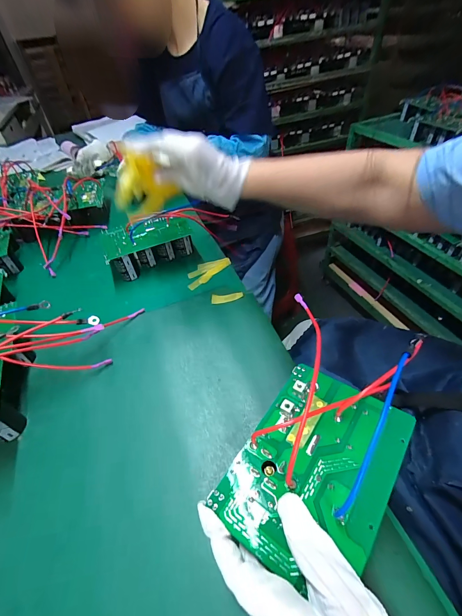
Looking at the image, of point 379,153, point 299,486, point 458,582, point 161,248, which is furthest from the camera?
point 161,248

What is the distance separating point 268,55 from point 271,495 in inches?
54.04

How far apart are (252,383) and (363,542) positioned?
182 millimetres

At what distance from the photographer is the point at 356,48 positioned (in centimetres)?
126.0

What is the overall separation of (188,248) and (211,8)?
1.934 ft

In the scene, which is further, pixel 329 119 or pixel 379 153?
pixel 329 119

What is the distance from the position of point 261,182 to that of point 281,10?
1091 millimetres

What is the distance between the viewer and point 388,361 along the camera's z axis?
1.706 ft

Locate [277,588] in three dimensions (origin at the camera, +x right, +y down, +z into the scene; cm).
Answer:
(2.8, 17.2, 16.9)

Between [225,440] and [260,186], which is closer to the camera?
[225,440]

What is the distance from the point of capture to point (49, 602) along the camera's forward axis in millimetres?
230

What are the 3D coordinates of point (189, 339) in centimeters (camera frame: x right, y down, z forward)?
(-5.9, 4.6, 40.9)

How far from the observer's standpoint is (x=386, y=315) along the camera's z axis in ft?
3.592

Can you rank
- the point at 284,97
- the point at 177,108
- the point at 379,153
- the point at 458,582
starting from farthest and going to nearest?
the point at 284,97, the point at 177,108, the point at 379,153, the point at 458,582

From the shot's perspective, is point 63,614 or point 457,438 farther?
point 457,438

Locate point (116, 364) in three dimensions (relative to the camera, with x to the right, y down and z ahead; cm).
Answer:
(-15.7, 7.9, 38.9)

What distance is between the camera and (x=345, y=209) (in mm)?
398

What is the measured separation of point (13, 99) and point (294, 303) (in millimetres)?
1824

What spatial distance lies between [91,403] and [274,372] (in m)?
0.230

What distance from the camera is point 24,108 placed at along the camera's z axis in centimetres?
164.1

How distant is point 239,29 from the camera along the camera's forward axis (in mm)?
700

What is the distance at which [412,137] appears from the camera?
35.58 inches

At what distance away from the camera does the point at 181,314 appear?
449 millimetres
